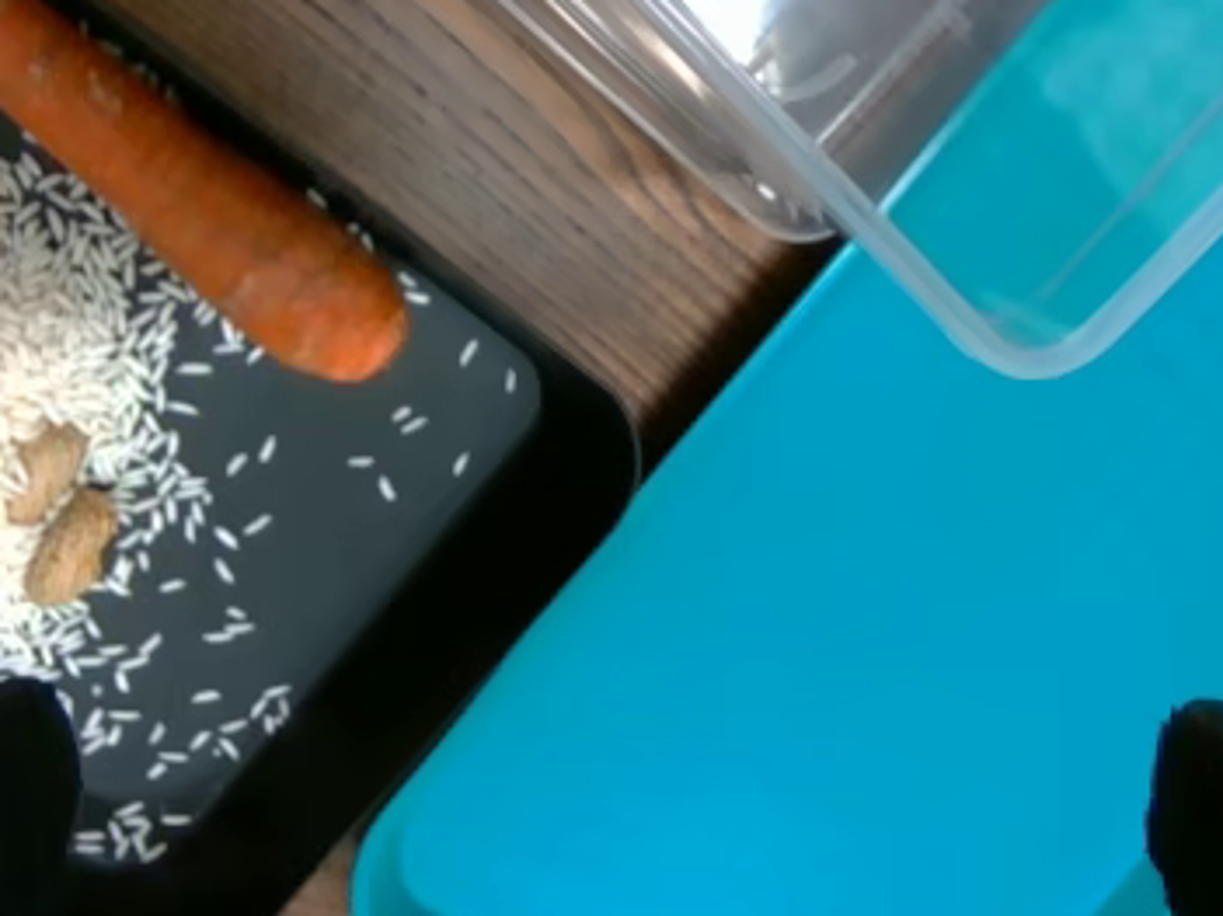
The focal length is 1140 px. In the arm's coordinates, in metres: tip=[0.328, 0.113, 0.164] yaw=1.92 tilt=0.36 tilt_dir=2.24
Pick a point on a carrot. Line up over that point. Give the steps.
Carrot: at (245, 238)
Where the gripper would land: (368, 279)
Offset right in the image ≈ -0.022 m
Offset up in the image ≈ 0.009 m
Image right, in the arm's axes = (cos(yaw), sin(yaw)) = (cos(1.92), sin(1.92)) = (-0.342, 0.940)
Image up, in the arm's axes = (-sin(yaw), cos(yaw)) = (-0.940, -0.342)
Move = offset right × image right + offset up × image up = -0.022 × (-0.342, 0.940) + 0.009 × (-0.940, -0.342) = (-0.001, -0.024) m
Target = tip + move = (0.328, 0.113) + (-0.001, -0.024) = (0.327, 0.089) m
Distance to move = √((-0.001)² + (-0.024)²) = 0.024 m
Already lined up (within 0.02 m)? 0.024 ≥ 0.02, so no
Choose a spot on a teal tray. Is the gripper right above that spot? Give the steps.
Teal tray: at (796, 757)
Where the gripper would land: (368, 279)
Offset right in the image ≈ 0.121 m
Offset up in the image ≈ -0.170 m
Image right, in the arm's axes = (cos(yaw), sin(yaw)) = (cos(1.92), sin(1.92)) = (-0.342, 0.940)
Image up, in the arm's axes = (-sin(yaw), cos(yaw)) = (-0.940, -0.342)
Move = offset right × image right + offset up × image up = 0.121 × (-0.342, 0.940) + (-0.170) × (-0.940, -0.342) = (0.118, 0.172) m
Target = tip + move = (0.328, 0.113) + (0.118, 0.172) = (0.446, 0.285) m
Distance to move = √(0.118² + 0.172²) = 0.209 m
Lined up (within 0.02 m)? 0.209 ≥ 0.02, so no
